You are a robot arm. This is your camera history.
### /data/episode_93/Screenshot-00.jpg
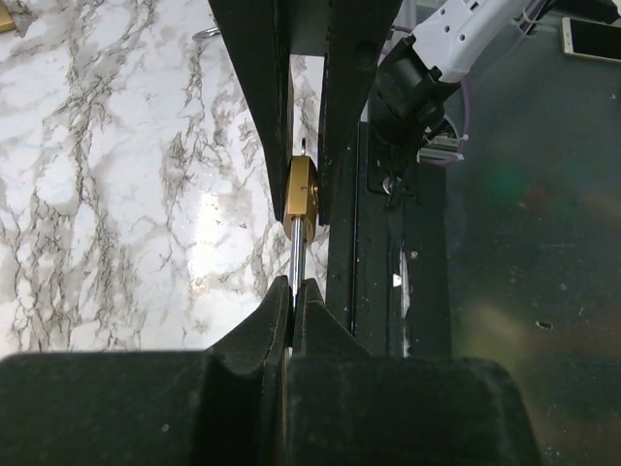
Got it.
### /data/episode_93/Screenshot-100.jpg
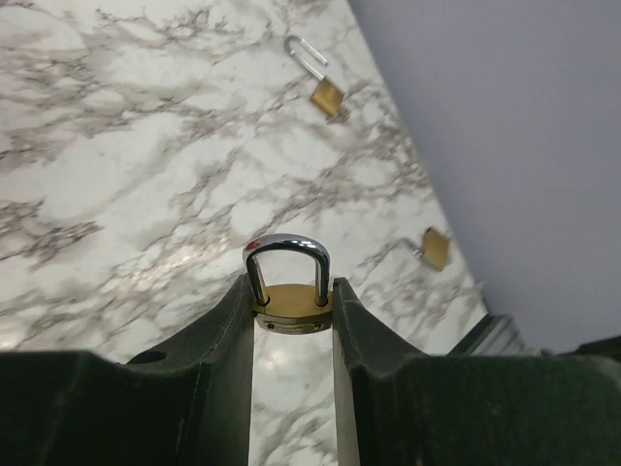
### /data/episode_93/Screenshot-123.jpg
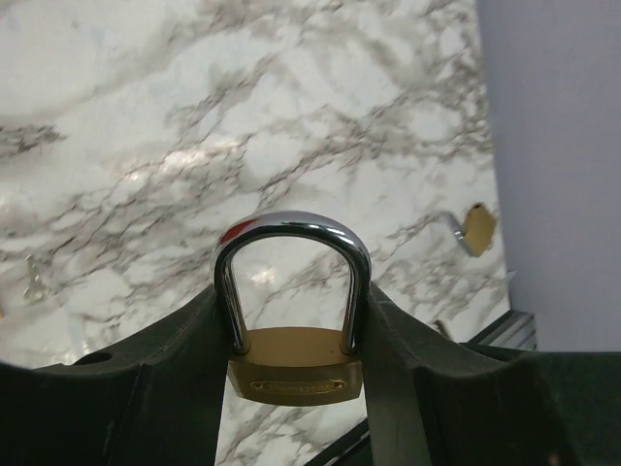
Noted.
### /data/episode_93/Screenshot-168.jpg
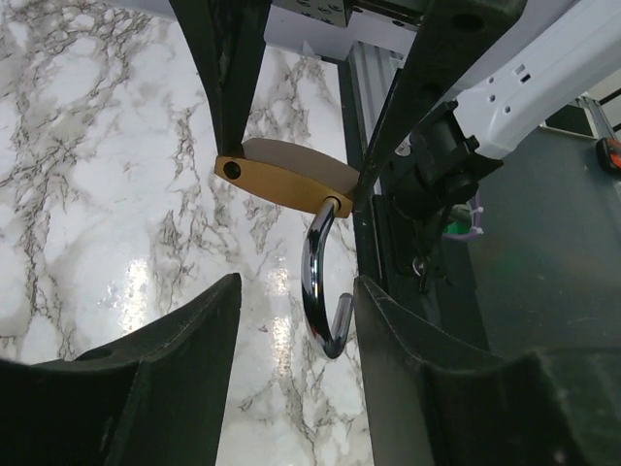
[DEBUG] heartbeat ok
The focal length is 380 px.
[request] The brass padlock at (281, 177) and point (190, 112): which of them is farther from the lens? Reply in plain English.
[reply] When the brass padlock at (281, 177) and point (190, 112) are compared by camera distance, the farther is point (190, 112).
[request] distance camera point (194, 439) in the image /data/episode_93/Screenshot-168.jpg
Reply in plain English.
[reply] The distance between the lens and point (194, 439) in the image /data/episode_93/Screenshot-168.jpg is 0.090 m.
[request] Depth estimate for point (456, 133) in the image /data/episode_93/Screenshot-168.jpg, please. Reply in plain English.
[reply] In camera coordinates, point (456, 133) in the image /data/episode_93/Screenshot-168.jpg has a depth of 0.377 m.
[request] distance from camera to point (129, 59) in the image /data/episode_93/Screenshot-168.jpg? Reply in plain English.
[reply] The image puts point (129, 59) in the image /data/episode_93/Screenshot-168.jpg at a depth of 0.460 m.
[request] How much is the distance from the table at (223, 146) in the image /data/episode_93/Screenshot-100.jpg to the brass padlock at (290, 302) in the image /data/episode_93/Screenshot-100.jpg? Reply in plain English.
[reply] The real-world distance between the table at (223, 146) in the image /data/episode_93/Screenshot-100.jpg and the brass padlock at (290, 302) in the image /data/episode_93/Screenshot-100.jpg is approximately 0.420 m.
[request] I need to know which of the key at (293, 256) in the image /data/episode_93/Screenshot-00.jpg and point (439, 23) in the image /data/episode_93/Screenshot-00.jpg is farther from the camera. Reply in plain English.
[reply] Out of the key at (293, 256) in the image /data/episode_93/Screenshot-00.jpg and point (439, 23) in the image /data/episode_93/Screenshot-00.jpg, the one further from the camera is point (439, 23) in the image /data/episode_93/Screenshot-00.jpg.
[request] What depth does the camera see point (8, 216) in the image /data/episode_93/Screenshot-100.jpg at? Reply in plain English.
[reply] The z-distance from the camera to point (8, 216) in the image /data/episode_93/Screenshot-100.jpg is 0.348 m.
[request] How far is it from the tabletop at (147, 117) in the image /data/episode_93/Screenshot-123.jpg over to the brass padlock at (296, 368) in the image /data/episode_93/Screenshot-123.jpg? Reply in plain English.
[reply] From the tabletop at (147, 117) in the image /data/episode_93/Screenshot-123.jpg to the brass padlock at (296, 368) in the image /data/episode_93/Screenshot-123.jpg it is 0.252 m.
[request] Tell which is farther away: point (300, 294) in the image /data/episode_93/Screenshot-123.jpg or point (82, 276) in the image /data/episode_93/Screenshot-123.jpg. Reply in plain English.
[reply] Out of point (300, 294) in the image /data/episode_93/Screenshot-123.jpg and point (82, 276) in the image /data/episode_93/Screenshot-123.jpg, the one further from the camera is point (300, 294) in the image /data/episode_93/Screenshot-123.jpg.
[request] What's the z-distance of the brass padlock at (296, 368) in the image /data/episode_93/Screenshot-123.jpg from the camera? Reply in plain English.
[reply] Along the camera's viewing axis, the brass padlock at (296, 368) in the image /data/episode_93/Screenshot-123.jpg is 0.146 m out.
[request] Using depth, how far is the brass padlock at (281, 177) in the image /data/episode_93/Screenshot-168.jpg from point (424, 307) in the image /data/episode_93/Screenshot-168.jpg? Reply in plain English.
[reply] The estimated distance from point (424, 307) in the image /data/episode_93/Screenshot-168.jpg to the brass padlock at (281, 177) in the image /data/episode_93/Screenshot-168.jpg is 0.323 m.
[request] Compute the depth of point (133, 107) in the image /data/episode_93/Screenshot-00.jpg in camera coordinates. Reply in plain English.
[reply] In camera coordinates, point (133, 107) in the image /data/episode_93/Screenshot-00.jpg has a depth of 0.496 m.
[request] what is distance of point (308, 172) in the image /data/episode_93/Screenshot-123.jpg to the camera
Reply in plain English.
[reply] The range from the camera to point (308, 172) in the image /data/episode_93/Screenshot-123.jpg is 0.398 m.
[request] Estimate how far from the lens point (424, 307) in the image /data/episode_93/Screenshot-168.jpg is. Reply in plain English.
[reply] The range from the camera to point (424, 307) in the image /data/episode_93/Screenshot-168.jpg is 0.440 m.
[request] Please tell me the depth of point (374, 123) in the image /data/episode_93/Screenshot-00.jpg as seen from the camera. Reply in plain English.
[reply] Seen from the camera, point (374, 123) in the image /data/episode_93/Screenshot-00.jpg lies at a depth of 0.529 m.
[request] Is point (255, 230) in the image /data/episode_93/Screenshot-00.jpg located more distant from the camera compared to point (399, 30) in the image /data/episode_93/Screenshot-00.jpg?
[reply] No
